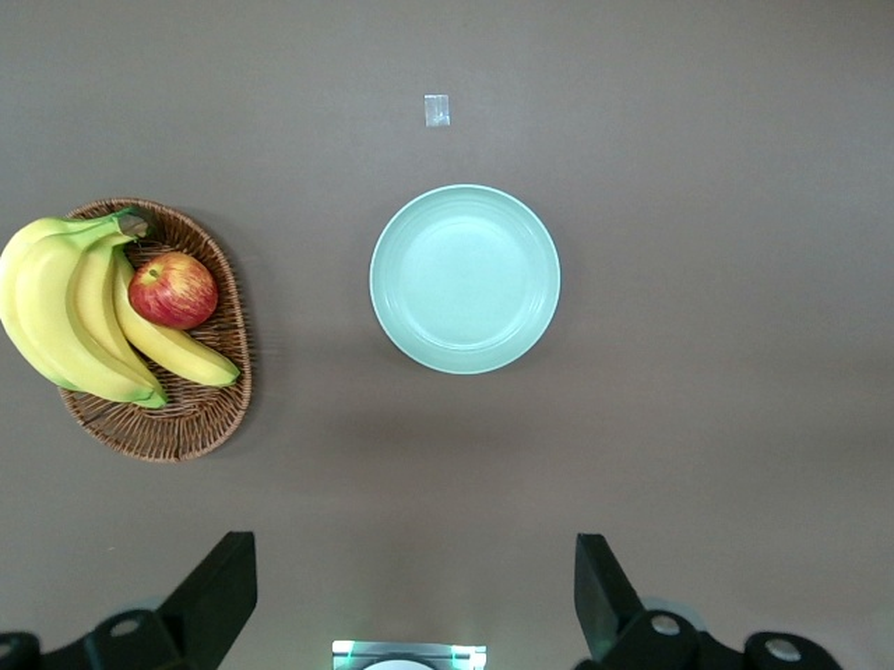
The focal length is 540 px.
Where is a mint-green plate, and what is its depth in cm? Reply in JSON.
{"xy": [464, 268], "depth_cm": 57.9}
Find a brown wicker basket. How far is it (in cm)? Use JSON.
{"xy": [200, 418], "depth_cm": 60.3}
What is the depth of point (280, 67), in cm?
53.6
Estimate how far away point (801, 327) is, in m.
0.609
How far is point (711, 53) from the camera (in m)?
0.542
